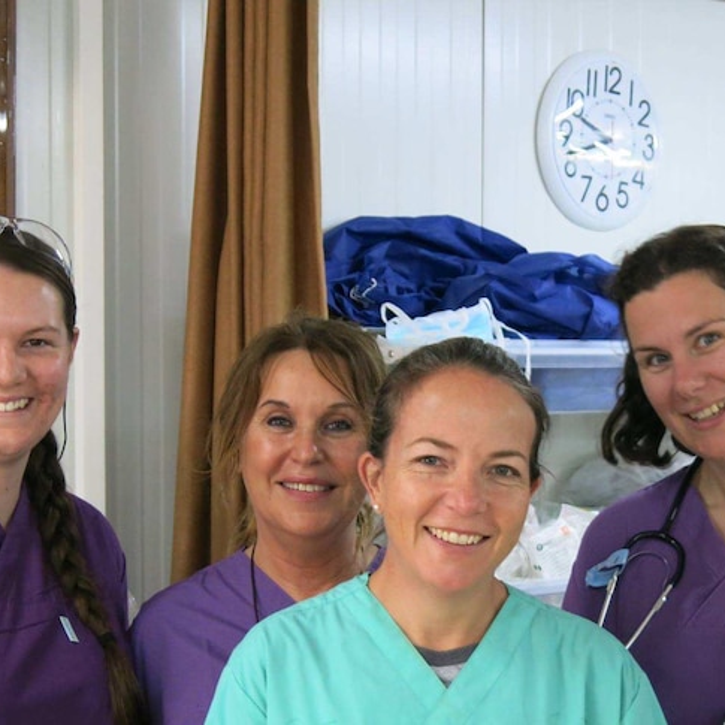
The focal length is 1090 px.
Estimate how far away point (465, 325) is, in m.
2.422
